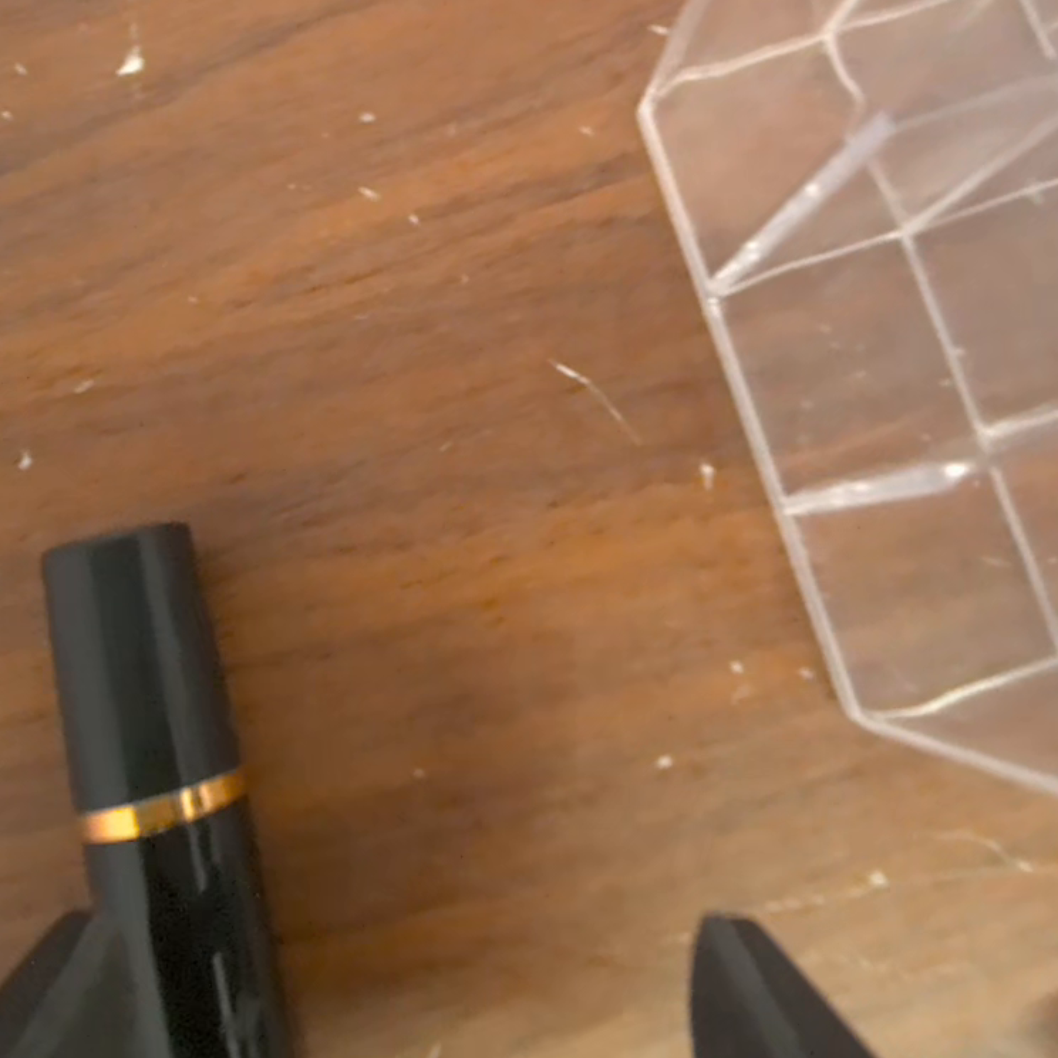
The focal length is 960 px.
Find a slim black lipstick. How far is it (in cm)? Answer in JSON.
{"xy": [154, 754], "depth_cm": 11.2}
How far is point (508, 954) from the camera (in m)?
0.124
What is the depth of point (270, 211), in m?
0.142
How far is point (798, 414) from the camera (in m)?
0.134
